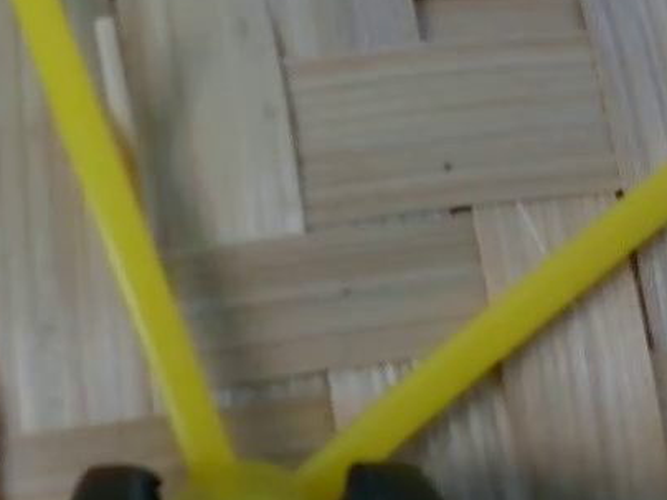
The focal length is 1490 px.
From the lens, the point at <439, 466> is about 0.124 metres away.
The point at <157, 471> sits 0.124 metres from the camera.
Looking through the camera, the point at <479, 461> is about 0.124 metres away.
